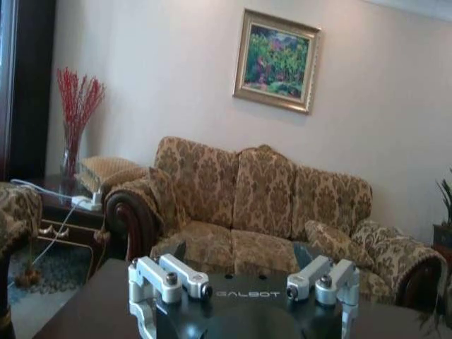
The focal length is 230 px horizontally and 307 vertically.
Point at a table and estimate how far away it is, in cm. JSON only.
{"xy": [85, 310], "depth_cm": 69.7}
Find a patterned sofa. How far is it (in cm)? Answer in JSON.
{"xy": [260, 204], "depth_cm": 201.6}
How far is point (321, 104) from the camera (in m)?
2.340
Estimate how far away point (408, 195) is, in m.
2.413
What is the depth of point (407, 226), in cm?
242.0
